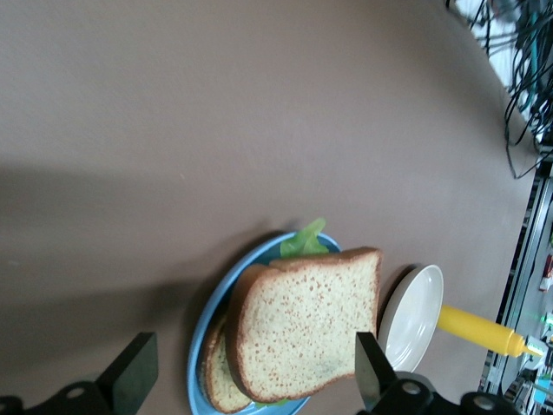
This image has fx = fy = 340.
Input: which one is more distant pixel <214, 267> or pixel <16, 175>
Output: pixel <214, 267>
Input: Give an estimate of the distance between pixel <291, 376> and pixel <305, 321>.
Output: 4.4 centimetres
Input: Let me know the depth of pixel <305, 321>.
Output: 25.7 centimetres
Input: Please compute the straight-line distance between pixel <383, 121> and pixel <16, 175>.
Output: 35.4 centimetres
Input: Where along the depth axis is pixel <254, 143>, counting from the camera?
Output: 27.0 centimetres
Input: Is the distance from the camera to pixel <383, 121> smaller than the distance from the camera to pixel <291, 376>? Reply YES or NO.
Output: NO
